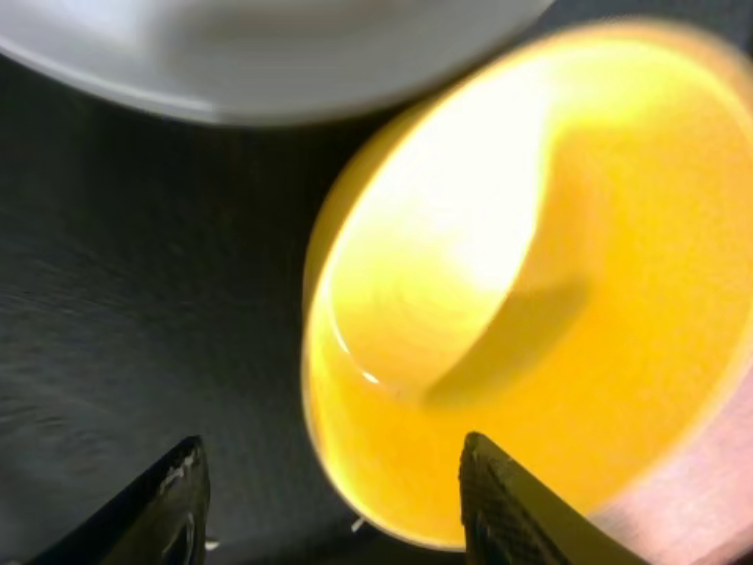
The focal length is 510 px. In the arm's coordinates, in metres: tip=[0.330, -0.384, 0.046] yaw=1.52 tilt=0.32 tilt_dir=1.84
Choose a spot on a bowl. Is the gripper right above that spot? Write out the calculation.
Bowl: pixel (573, 269)
Where the gripper would land: (277, 338)
Error right in the picture ≈ 0.089 m
Error up in the picture ≈ 0.016 m
Picture right, in the arm's axes = (cos(yaw), sin(yaw)) = (cos(1.52), sin(1.52)) = (0.051, 0.999)
Picture up, in the arm's axes = (-sin(yaw), cos(yaw)) = (-0.999, 0.051)
Move = error right × picture right + error up × picture up = 0.089 × (0.051, 0.999) + 0.016 × (-0.999, 0.051) = (-0.011, 0.090) m
Target = tip + move = (0.330, -0.384) + (-0.011, 0.090) = (0.319, -0.294) m
Distance to move = √((-0.011)² + 0.090²) = 0.091 m
Lined up (within 0.02 m)? 0.091 ≥ 0.02, so no
